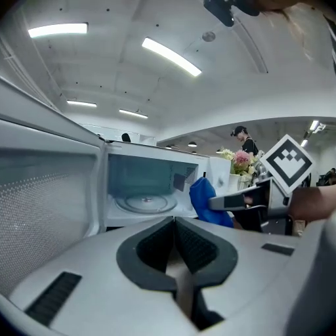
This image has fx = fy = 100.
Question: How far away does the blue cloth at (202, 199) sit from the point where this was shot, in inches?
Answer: 7.8

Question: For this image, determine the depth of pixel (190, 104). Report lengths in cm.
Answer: 327.7

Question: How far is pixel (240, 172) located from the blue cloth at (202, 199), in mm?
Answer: 338

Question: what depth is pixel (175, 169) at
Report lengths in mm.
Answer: 526

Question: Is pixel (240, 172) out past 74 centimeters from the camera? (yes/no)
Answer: No

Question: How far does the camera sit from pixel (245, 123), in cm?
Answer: 189.8

